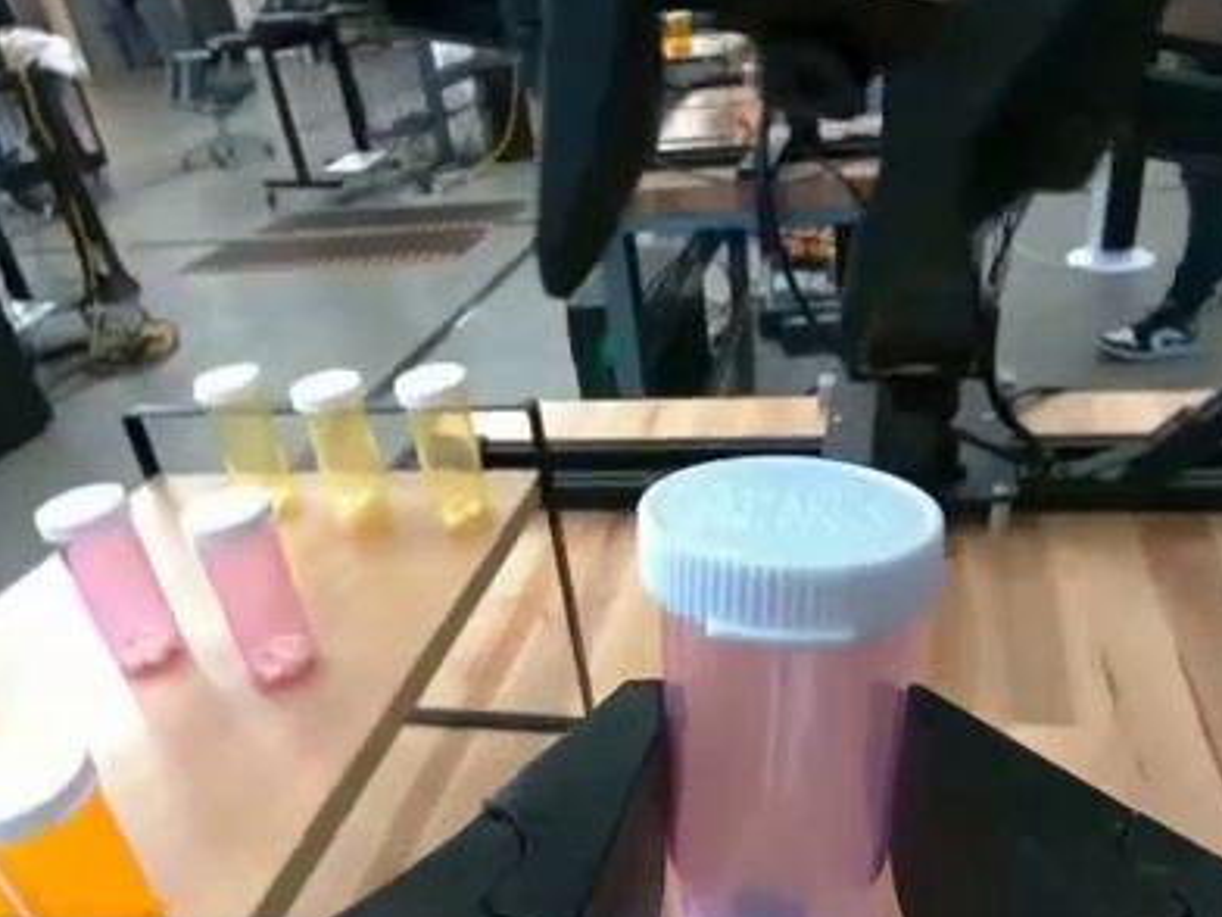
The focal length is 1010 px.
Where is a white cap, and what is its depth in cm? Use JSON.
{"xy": [787, 538], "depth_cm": 9.2}
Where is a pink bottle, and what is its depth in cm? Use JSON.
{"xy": [85, 528], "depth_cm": 31.5}
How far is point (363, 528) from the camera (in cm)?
40.7
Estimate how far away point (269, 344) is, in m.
3.29
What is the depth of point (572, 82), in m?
0.16
